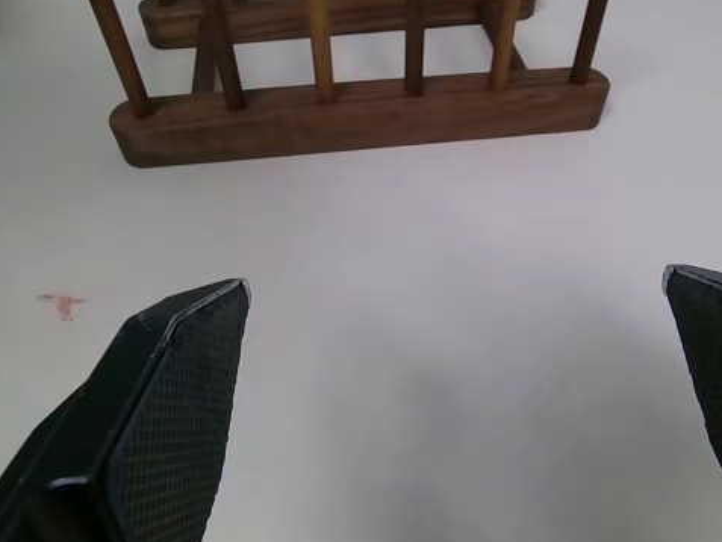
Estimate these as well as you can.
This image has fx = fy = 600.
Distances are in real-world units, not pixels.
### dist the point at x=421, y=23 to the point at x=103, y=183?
14.0 centimeters

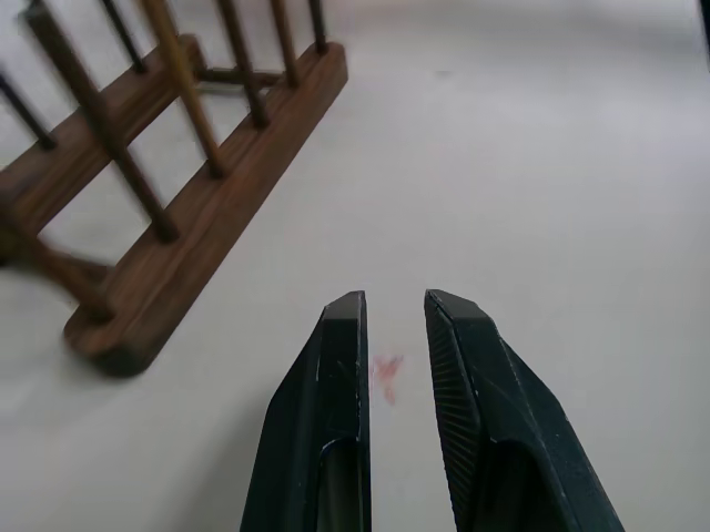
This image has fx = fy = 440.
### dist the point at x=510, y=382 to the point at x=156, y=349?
12.3 centimeters

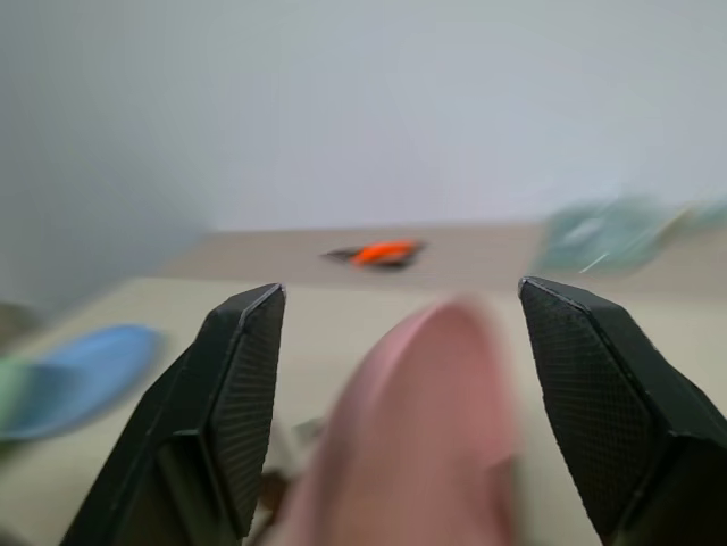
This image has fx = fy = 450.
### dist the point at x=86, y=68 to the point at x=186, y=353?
102.4 centimeters

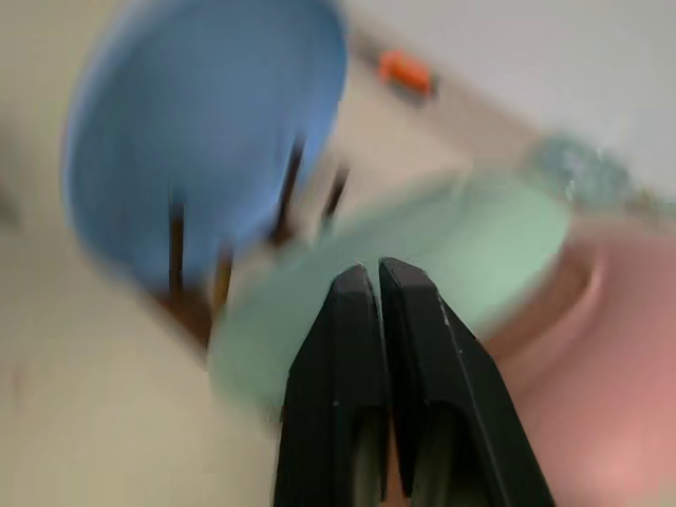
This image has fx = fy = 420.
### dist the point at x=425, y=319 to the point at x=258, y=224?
25.0 centimeters

